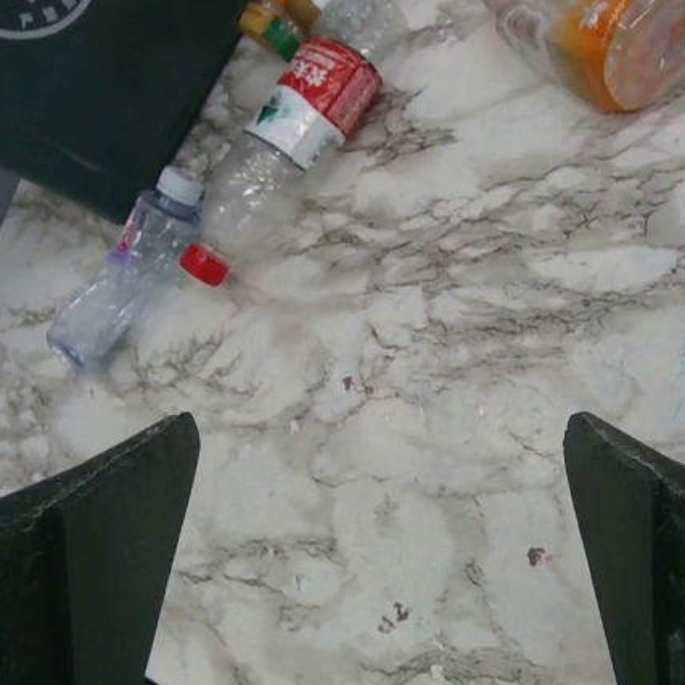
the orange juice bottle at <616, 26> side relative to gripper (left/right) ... Right.
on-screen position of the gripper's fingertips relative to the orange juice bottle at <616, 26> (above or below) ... Below.
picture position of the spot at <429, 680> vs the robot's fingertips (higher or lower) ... Lower.
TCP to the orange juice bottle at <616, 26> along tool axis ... 22.6 cm.
